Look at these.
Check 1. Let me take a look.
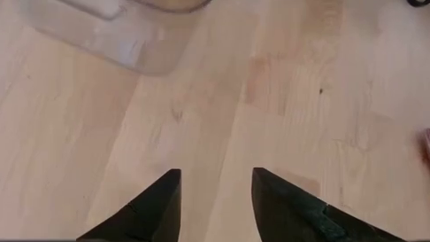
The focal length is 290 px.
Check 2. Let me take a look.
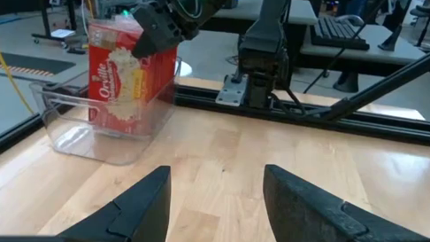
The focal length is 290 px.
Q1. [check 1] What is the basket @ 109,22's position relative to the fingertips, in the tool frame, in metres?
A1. The fingertips need to go 0.085 m left, 0.059 m up and 0.183 m forward.

